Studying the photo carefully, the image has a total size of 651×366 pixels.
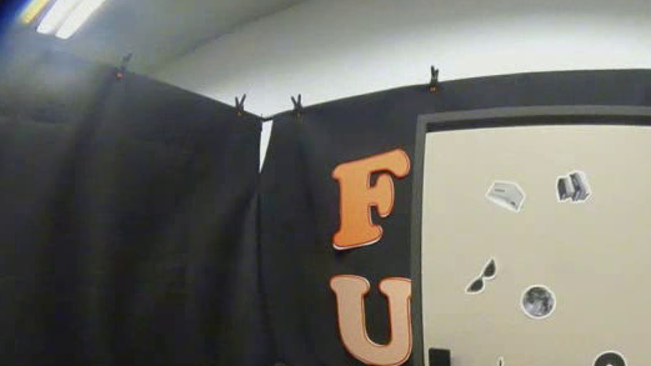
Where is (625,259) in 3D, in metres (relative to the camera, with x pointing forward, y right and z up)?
(0.348, 0.320, -0.086)

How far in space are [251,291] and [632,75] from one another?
1.363 meters

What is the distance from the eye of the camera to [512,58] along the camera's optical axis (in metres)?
1.253

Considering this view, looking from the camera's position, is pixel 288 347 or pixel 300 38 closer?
pixel 288 347

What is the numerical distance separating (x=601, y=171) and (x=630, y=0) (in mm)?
1275

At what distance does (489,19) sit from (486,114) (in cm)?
111.7

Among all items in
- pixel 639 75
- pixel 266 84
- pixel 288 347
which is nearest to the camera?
pixel 639 75

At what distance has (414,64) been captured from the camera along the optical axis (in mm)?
1456

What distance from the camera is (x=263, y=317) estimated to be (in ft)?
4.179

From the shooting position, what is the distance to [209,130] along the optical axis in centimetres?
137.9

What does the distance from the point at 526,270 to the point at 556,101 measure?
0.788m

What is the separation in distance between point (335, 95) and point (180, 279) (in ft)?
3.022

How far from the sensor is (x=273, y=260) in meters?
1.347

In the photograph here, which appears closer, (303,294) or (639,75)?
(639,75)

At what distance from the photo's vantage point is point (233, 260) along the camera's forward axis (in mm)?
1299

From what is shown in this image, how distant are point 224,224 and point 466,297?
1.005 meters

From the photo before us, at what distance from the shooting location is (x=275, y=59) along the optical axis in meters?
1.914

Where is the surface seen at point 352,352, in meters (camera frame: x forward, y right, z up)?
(1.116, 0.053, -0.558)

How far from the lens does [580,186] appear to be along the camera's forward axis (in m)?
0.400

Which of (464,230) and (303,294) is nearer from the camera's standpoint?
(464,230)

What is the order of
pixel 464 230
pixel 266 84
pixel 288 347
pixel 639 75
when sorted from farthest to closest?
pixel 266 84
pixel 288 347
pixel 639 75
pixel 464 230

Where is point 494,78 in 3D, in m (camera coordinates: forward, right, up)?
(1.115, 0.455, 0.372)

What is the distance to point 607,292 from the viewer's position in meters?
0.349
